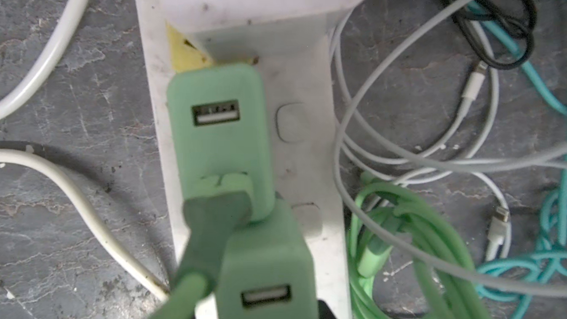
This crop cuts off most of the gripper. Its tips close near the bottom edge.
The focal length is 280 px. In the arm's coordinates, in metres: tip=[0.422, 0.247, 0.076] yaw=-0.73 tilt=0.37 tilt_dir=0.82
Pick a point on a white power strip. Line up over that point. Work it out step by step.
White power strip: at (294, 73)
Where the gripper would land: (249, 311)
Offset right in the image ≈ 0.018 m
Offset up in the image ≈ 0.076 m
Image right, in the arm's axes = (cos(yaw), sin(yaw)) = (cos(-0.73), sin(-0.73)) = (0.745, -0.667)
Image up, in the arm's axes = (-sin(yaw), cos(yaw)) = (0.667, 0.745)
Move = offset right × image right + offset up × image up = 0.018 × (0.745, -0.667) + 0.076 × (0.667, 0.745) = (0.064, 0.045) m
New position = tip + move = (0.422, 0.247) + (0.064, 0.045) = (0.486, 0.292) m
Distance to move = √(0.064² + 0.045²) = 0.078 m
Lined up before moving (within 0.02 m)? 0.078 ≥ 0.02, so no
